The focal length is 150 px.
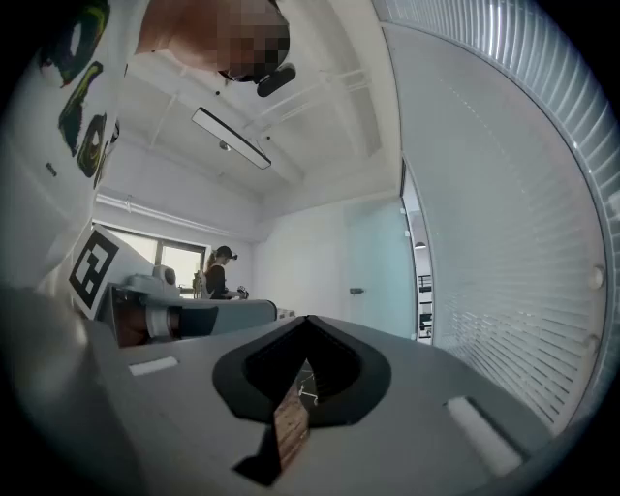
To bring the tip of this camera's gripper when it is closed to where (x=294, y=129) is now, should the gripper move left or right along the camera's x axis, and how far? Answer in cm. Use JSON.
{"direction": "left", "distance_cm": 25.0}

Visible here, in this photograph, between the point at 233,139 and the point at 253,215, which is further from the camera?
the point at 253,215

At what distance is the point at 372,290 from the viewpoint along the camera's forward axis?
1.981 meters

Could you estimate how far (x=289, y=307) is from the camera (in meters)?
2.564

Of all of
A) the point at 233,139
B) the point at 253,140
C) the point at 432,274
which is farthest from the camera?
the point at 253,140

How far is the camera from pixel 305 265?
2.595 m

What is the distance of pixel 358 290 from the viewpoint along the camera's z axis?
2.042 metres

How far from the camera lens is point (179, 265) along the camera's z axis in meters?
2.255

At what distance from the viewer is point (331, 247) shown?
7.984 ft

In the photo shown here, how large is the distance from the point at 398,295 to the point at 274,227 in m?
2.689

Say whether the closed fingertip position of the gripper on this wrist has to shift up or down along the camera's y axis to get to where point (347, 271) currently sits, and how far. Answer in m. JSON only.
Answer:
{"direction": "down", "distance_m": 0.369}

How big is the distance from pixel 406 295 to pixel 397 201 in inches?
56.20

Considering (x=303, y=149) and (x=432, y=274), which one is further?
(x=303, y=149)

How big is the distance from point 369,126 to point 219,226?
11.007 feet

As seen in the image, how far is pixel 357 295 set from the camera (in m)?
2.057

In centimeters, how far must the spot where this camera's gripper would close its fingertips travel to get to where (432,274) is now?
126.0

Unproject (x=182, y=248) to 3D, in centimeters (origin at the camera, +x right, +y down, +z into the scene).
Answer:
(-247.8, 7.4, 231.1)

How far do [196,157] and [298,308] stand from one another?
3489mm

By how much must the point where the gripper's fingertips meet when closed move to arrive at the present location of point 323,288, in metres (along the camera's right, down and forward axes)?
(0.218, 0.665, 2.238)

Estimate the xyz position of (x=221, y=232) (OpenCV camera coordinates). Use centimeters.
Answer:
(-178.2, -23.5, 266.7)

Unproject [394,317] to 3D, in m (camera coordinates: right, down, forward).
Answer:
(1.185, 1.020, 1.763)

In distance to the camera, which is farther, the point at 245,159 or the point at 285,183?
the point at 285,183

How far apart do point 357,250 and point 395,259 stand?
57.5 centimetres

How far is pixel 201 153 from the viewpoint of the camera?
6.964ft

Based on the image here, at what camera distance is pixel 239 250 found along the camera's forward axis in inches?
123.59

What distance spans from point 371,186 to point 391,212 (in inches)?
23.90

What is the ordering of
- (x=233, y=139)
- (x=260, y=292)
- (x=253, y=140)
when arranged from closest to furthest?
(x=233, y=139)
(x=253, y=140)
(x=260, y=292)
